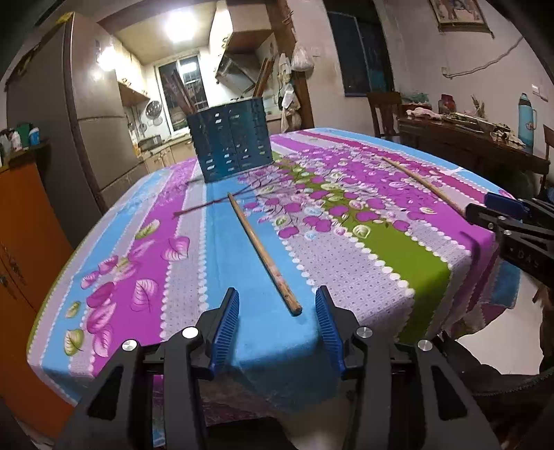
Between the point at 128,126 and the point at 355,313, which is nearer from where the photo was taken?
the point at 355,313

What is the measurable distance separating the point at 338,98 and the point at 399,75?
102.0cm

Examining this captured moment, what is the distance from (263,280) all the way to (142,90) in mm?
3359

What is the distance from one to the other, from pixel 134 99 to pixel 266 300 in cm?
341.9

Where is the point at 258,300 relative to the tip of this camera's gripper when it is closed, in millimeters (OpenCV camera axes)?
(-12, 10, 14)

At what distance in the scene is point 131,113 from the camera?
2.367m

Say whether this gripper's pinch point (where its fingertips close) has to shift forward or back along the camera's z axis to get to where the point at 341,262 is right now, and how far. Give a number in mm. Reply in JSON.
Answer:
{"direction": "forward", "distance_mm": 29}

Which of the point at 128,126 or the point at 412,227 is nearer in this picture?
the point at 412,227

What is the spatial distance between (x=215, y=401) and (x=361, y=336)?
0.117 m

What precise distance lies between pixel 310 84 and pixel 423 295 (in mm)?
1732

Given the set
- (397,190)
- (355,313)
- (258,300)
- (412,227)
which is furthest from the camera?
(397,190)

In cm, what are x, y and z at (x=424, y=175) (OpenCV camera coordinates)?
(23.6, -9.6, 26.9)

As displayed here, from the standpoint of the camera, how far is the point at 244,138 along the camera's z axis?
370 mm

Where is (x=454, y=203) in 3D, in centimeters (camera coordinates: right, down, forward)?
(21.2, -3.8, 18.6)

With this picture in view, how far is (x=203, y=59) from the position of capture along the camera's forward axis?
2512 mm

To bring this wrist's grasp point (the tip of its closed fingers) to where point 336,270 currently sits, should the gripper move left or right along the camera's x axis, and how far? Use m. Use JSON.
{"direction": "right", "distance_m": 0.045}

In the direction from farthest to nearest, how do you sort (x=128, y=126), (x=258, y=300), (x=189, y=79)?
(x=189, y=79)
(x=128, y=126)
(x=258, y=300)

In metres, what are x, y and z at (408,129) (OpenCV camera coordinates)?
(0.724, -0.579, 0.894)

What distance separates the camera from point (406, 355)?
0.204ft

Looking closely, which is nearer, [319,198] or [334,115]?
[319,198]

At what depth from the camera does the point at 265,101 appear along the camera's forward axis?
2.204 m

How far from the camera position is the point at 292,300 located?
0.440 feet

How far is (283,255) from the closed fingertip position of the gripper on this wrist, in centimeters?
5.3

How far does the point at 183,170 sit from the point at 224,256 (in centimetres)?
50.1

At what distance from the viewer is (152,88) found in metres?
2.421

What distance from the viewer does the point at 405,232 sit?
173mm

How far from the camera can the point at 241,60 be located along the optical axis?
1.775 metres
